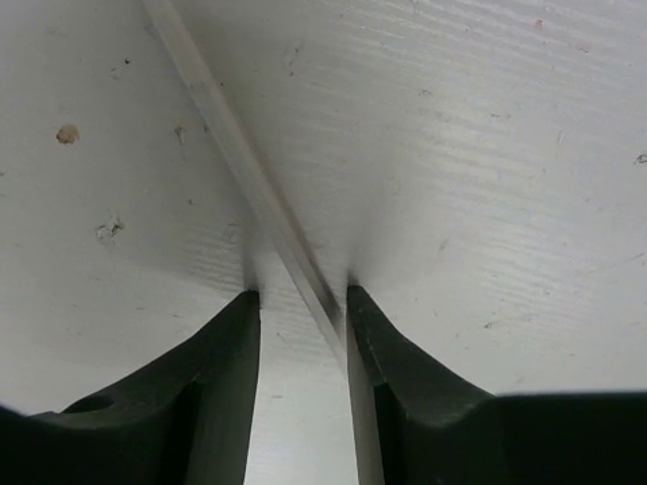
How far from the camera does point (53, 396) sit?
18.1cm

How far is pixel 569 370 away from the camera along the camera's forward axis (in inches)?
6.86

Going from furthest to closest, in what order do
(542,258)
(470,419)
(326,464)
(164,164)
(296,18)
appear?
(326,464) > (542,258) > (164,164) > (296,18) > (470,419)

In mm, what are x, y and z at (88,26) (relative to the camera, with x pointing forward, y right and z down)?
(97, -44, -40)

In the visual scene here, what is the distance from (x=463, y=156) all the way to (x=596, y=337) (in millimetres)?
84

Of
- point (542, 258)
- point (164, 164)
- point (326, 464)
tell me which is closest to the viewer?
point (164, 164)

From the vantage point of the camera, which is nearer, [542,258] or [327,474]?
[542,258]

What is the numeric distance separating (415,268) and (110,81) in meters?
0.085

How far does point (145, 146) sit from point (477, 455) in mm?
100

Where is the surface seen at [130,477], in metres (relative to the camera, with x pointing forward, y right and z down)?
(0.052, -0.019, 0.023)

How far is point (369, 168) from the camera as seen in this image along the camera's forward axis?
120mm

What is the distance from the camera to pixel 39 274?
0.142 metres

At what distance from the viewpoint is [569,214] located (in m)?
0.130

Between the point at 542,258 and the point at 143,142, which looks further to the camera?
the point at 542,258

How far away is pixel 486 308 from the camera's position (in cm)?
15.3

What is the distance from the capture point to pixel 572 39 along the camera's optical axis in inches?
3.96

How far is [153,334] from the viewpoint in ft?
0.520

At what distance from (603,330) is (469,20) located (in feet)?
0.354

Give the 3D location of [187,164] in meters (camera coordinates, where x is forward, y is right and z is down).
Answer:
(0.118, -0.030, -0.017)

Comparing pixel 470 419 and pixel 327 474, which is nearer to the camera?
pixel 470 419

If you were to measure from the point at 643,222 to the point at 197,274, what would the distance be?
0.375 ft

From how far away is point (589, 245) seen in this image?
0.449ft

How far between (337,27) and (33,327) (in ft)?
0.407
